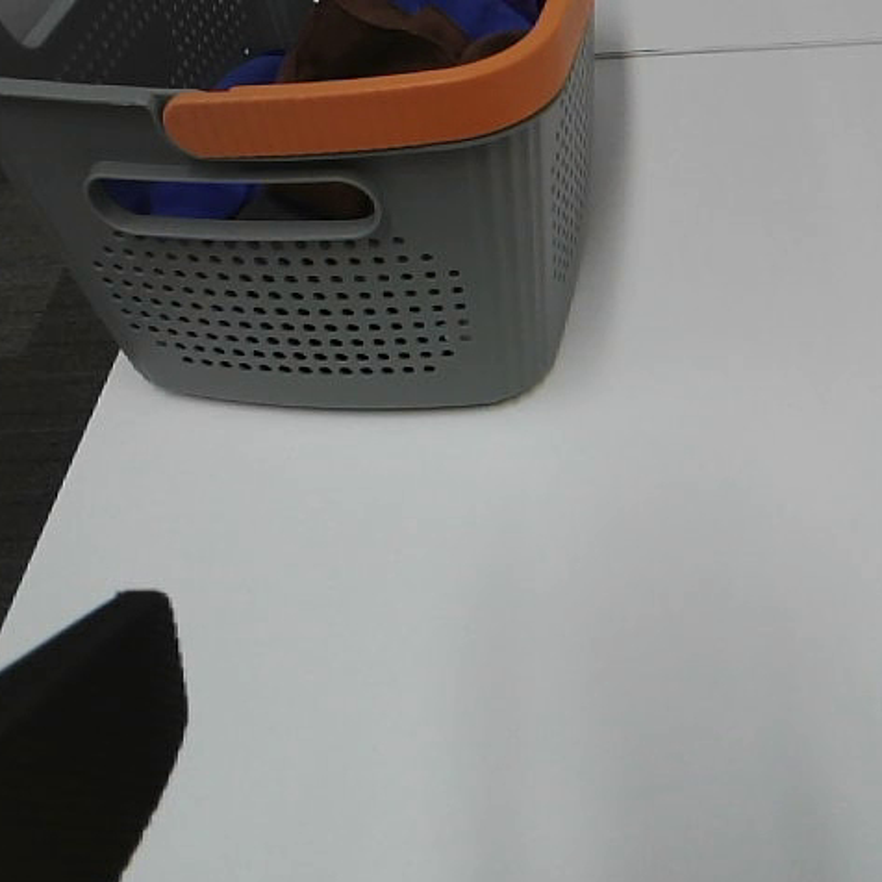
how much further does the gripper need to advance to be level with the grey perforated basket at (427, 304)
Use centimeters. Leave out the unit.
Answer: 30.2
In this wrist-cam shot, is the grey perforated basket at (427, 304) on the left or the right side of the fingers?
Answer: left
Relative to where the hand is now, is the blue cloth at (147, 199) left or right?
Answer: left
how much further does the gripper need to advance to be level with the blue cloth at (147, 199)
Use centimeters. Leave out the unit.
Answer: 38.8
